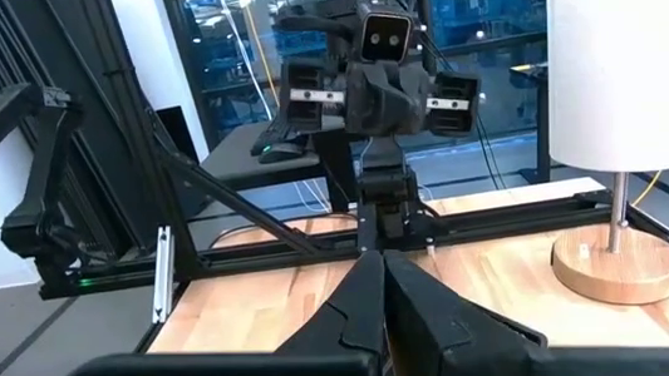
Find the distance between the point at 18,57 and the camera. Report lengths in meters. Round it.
2.45 m
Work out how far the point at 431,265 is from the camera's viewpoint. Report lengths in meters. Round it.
0.62 m
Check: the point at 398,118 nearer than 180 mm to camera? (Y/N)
N
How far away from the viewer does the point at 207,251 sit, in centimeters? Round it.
76 cm
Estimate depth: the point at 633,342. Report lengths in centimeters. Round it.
42 cm
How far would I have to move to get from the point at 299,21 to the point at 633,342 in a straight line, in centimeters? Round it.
49 cm
